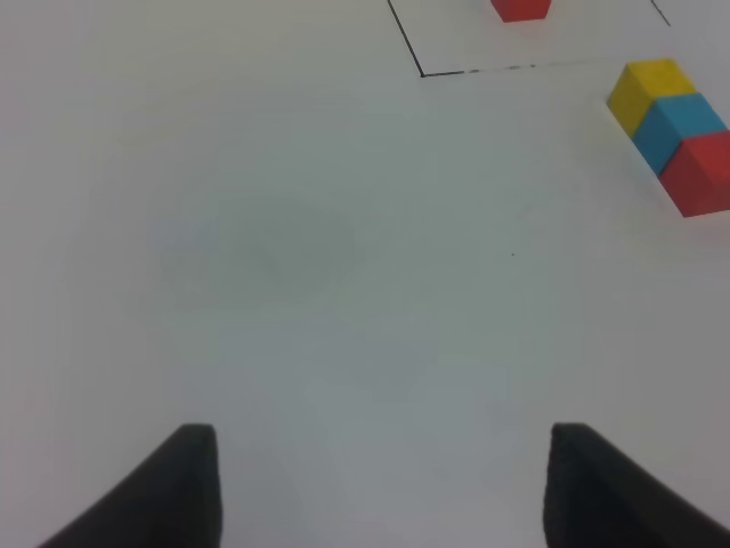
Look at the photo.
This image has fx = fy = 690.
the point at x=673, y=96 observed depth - 48 centimetres
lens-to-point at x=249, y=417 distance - 36 centimetres
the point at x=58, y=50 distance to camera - 50 centimetres
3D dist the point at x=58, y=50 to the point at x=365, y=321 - 31 centimetres
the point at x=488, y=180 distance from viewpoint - 47 centimetres
